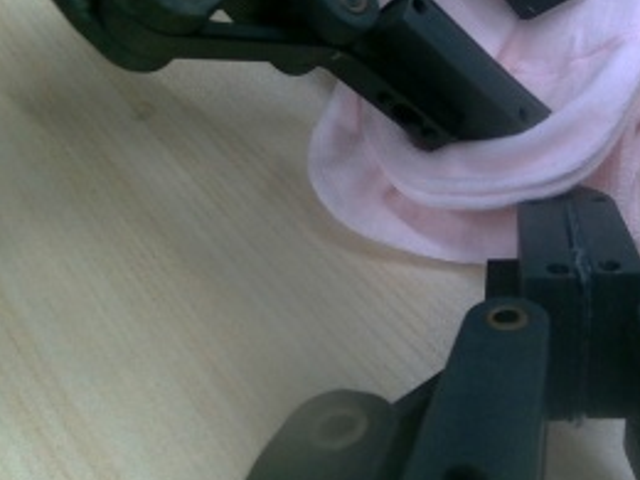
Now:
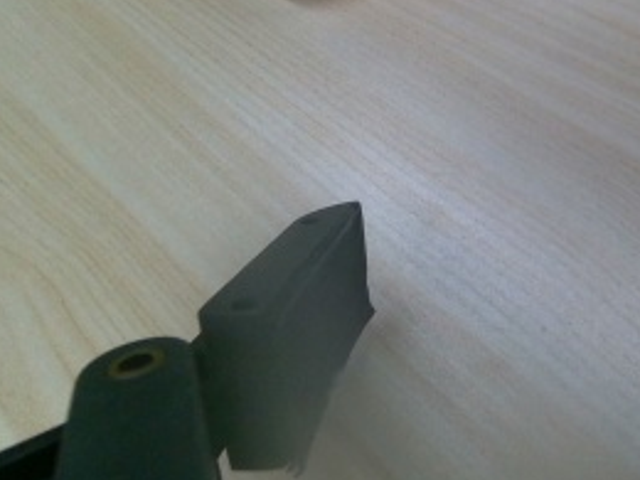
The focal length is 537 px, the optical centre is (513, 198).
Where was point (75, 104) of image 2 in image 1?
[183, 460]
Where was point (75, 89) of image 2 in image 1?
[183, 429]
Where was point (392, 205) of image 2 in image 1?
out of view
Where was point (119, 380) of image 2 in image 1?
on the gripper
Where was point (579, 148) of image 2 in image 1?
out of view
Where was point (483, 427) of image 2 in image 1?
out of view
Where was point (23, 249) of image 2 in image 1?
out of view
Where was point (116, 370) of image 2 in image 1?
on the gripper
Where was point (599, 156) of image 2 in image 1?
out of view
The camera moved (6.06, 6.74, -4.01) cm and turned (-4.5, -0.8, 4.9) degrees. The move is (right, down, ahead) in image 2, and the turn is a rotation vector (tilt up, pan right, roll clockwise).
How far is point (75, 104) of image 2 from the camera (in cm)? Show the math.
Match in image 1: (183, 460)
Lens distortion: small
Corrected for the turn = (183, 460) rotated by (4.5, 0.8, -4.9) degrees = (225, 433)
Shift in y = 433 - 104 = 329 px
Pixels from centre = 433 - 198 = 235 px
Depth = (focal length * move down - pixels from centre * move ahead) / shift = (537 * 6.74 - 235 * (-4.01)) / 329 = (3619.38 - (-942.35)) / 329 = 4561.73 / 329 = 13.9 cm
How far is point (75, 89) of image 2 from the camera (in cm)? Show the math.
Match in image 1: (183, 429)
Lens distortion: small
Corrected for the turn = (183, 429) rotated by (4.5, 0.8, -4.9) degrees = (222, 405)
Shift in y = 405 - 89 = 316 px
Pixels from centre = 405 - 198 = 207 px
Depth = (focal length * move down - pixels from centre * move ahead) / shift = (537 * 6.74 - 207 * (-4.01)) / 316 = (3619.38 - (-830.07)) / 316 = 4449.45 / 316 = 14.1 cm
